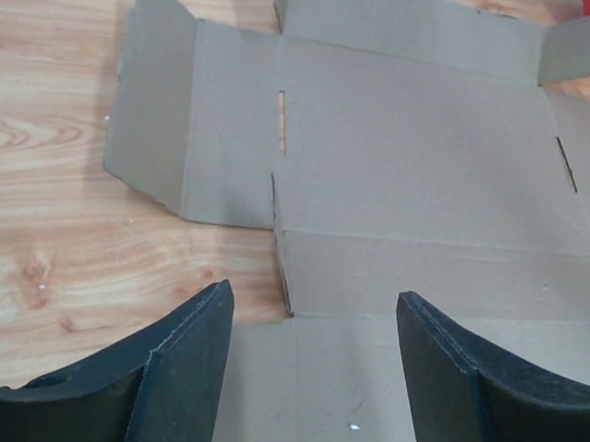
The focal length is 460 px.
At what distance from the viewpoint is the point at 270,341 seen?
263 millimetres

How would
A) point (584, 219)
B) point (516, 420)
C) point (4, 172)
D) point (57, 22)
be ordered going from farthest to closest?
1. point (584, 219)
2. point (57, 22)
3. point (4, 172)
4. point (516, 420)

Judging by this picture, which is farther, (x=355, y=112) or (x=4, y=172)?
(x=355, y=112)

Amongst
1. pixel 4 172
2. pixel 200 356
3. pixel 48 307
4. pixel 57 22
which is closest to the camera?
pixel 200 356

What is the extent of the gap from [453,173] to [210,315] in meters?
0.286

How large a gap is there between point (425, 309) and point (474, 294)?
0.211 meters

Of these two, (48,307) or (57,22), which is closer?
(48,307)

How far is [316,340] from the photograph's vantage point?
26.9 centimetres

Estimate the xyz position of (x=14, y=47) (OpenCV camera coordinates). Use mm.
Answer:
(-187, -116, 318)

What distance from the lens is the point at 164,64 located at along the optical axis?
0.317 metres

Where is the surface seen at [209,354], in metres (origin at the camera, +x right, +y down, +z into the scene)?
(-0.022, 0.035, 0.121)

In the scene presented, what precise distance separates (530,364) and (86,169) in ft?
0.896

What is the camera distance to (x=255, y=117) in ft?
1.112

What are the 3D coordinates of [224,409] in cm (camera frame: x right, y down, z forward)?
(-3.7, 9.9, 24.0)

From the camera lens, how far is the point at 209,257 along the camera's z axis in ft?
0.915

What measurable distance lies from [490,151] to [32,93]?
13.49 inches

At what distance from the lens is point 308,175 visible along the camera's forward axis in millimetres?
326

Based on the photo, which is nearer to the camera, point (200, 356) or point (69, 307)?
point (200, 356)

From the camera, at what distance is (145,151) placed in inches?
10.90

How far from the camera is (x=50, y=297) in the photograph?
0.811 ft

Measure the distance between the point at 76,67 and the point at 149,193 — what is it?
0.402ft

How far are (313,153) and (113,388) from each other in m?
0.278

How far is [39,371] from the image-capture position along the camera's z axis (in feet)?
0.751
